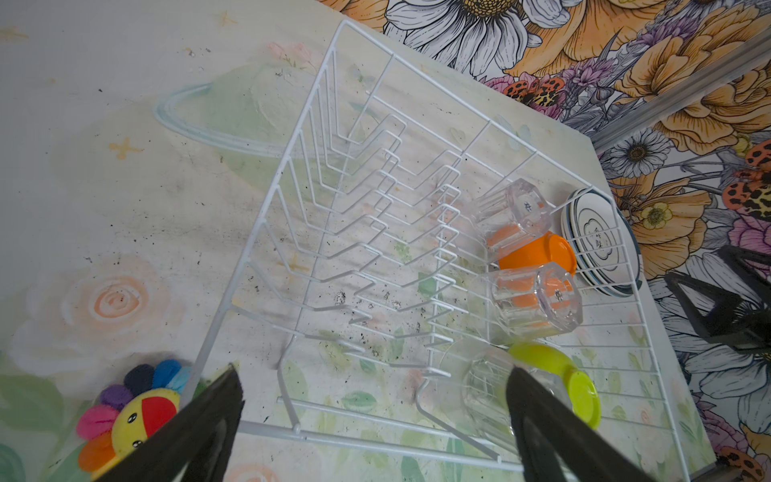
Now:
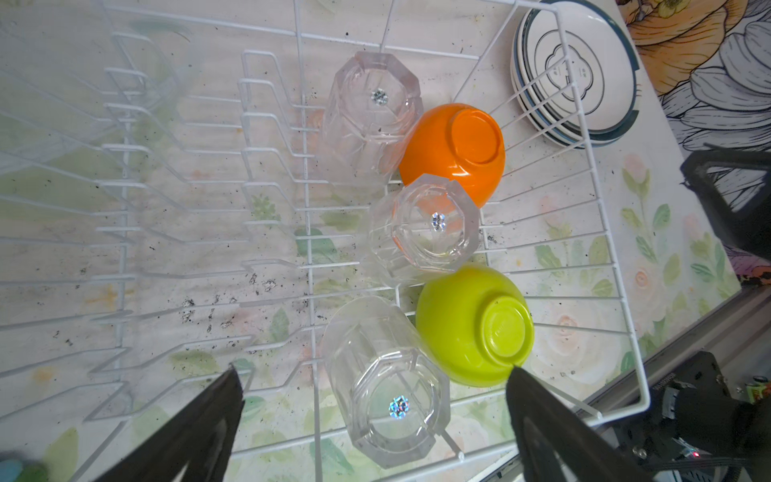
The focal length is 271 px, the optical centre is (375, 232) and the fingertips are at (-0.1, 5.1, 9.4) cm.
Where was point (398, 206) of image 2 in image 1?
[537, 275]
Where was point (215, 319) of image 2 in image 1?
[356, 315]
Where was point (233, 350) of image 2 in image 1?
[363, 346]
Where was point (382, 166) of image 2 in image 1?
[504, 249]
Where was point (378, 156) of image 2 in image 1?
[512, 241]
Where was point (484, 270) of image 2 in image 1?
[558, 351]
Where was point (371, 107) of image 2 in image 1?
[524, 211]
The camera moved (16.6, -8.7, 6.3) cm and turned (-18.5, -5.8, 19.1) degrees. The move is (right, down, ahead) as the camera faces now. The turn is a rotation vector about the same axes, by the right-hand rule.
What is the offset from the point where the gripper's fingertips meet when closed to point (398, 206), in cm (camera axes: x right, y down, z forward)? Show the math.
In image 1: (537, 275)
Lens distortion: small
With the camera's turn undone = (537, 275) rotated by (18.5, 5.8, -19.1) degrees = (574, 121)
Shift in x = 574 - 398 = 176 px
Pixels from centre = 574 - 375 = 199 px
Depth = (focal length * move right - pixels from centre * move ahead) / shift = (271 * 16.6 - 199 * 6.3) / 176 = (4498.6 - 1253.7) / 176 = 3244.9 / 176 = 18.4 cm
Right of the camera: about 1.5 cm
Down from the camera: about -1.6 cm
Offset = (right, down, depth) - fingertips = (1.5, -1.6, 18.4) - (-0.1, 5.1, 9.4) = (1.6, -6.7, 9.0) cm
Between the fingers? no
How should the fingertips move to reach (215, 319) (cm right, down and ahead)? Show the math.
In image 1: (356, 315)
Lens distortion: small
With the camera's turn undone = (356, 315) rotated by (18.5, 5.8, -19.1) degrees = (396, 224)
Shift in x = 396 - 215 = 181 px
Pixels from centre = 396 - 375 = 21 px
Depth = (focal length * move right - pixels from centre * move ahead) / shift = (271 * 16.6 - 21 * 6.3) / 181 = (4498.6 - 132.3) / 181 = 4366.3 / 181 = 24.1 cm
Right of the camera: about -14.3 cm
Down from the camera: about 7.3 cm
Offset = (right, down, depth) - fingertips = (-14.3, 7.3, 24.1) - (-0.1, 5.1, 9.4) = (-14.2, 2.2, 14.7) cm
Between the fingers? no
